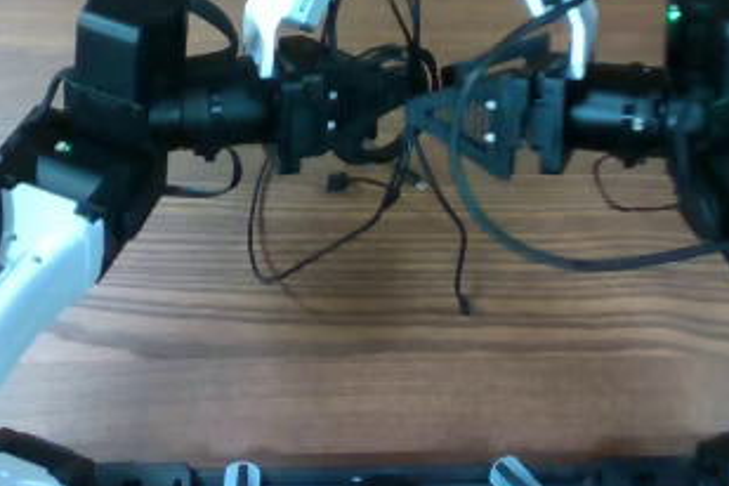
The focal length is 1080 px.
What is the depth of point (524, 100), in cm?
62.9
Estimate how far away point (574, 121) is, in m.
0.662
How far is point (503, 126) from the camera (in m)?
0.649
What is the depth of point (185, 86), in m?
0.648
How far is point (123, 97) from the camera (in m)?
0.599
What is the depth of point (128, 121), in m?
0.610
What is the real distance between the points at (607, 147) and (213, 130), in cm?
24.3
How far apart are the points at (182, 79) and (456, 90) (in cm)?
16.6
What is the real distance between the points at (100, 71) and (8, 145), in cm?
7.1
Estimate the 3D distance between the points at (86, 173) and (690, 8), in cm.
34.2
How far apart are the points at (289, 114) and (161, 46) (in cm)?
8.9
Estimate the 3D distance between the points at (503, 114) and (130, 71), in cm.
22.2
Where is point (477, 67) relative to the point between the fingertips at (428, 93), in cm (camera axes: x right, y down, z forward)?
3.7, -1.8, 2.9
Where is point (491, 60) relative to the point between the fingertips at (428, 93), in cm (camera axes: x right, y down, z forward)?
4.6, -2.3, 2.4
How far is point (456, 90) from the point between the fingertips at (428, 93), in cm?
6.5
